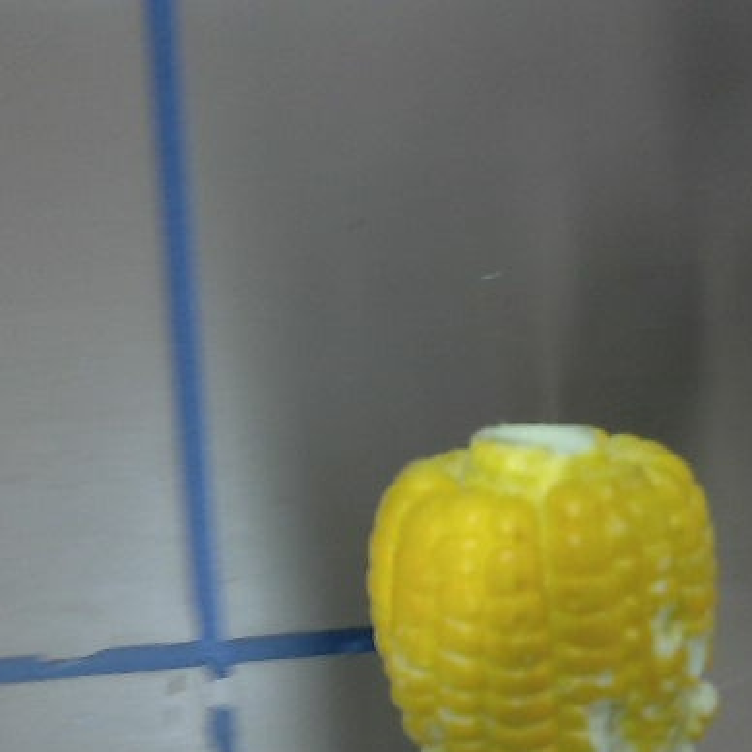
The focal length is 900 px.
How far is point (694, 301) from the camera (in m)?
0.340
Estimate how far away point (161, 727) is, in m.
0.351
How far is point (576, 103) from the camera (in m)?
0.328
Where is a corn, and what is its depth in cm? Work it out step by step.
Location: (539, 582)
Endpoints: (389, 679), (699, 675)
Span in pixels = sqrt((699 - 389)^2 + (679 - 675)^2) = 310 px
True span: about 4.8 cm
Depth = focal length * true span / span in pixels = 900 * 4.8 / 310 = 13.9 cm
